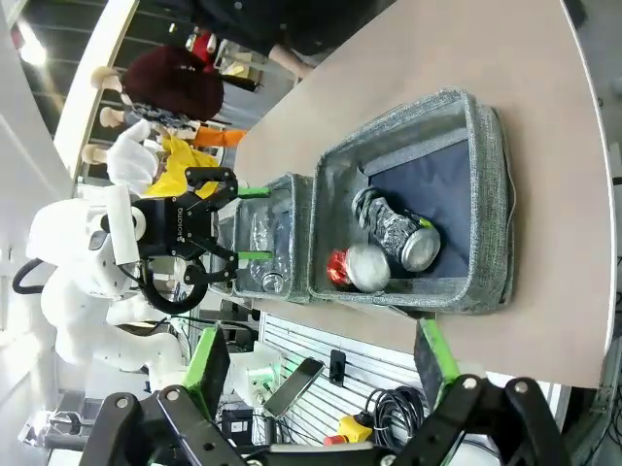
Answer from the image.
Using depth, how far is point 115,53 from point 67,252? Round it. About 490 cm
What distance separates point 115,53 from the camera? Round it. About 382 cm
quick q: point 522,344 under 10 cm from the cam? No
Point 17,357 is how far from the camera? Round it. About 264 cm
Depth estimate for point 279,319, please. Round it. About 112 cm
